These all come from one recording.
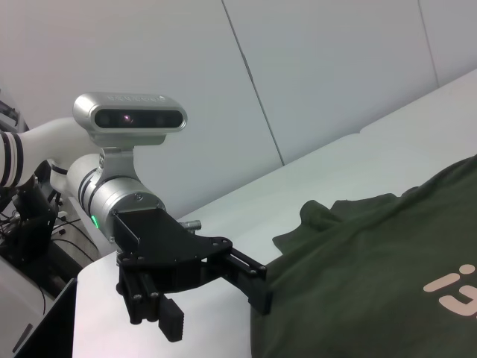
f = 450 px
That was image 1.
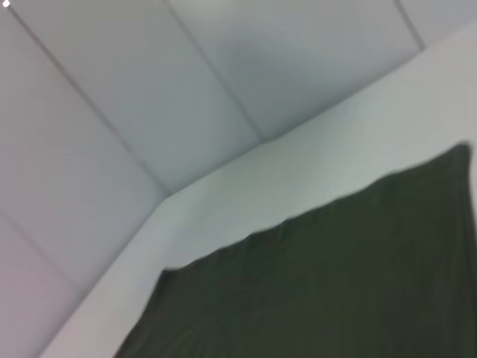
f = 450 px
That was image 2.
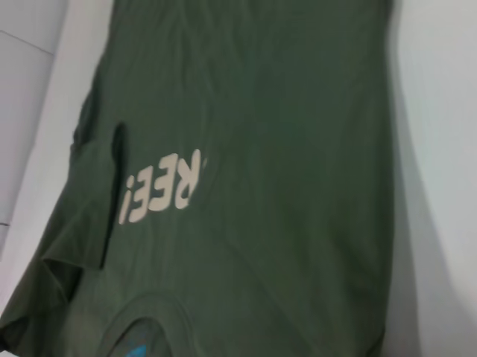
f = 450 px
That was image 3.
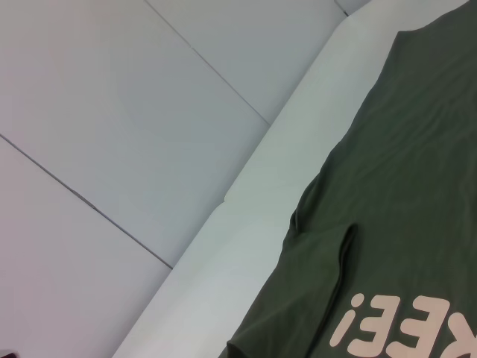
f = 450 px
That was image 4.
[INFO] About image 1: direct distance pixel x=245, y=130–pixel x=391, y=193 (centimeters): 35.5
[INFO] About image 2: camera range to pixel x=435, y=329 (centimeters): 34.0
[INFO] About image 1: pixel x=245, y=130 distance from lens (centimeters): 89.6
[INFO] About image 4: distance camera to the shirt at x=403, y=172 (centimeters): 47.0
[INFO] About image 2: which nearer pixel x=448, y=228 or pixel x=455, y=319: pixel x=455, y=319
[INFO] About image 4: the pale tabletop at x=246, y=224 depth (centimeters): 71.9
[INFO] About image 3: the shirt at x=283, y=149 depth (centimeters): 29.0
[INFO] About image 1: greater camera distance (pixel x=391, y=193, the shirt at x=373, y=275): pixel x=391, y=193
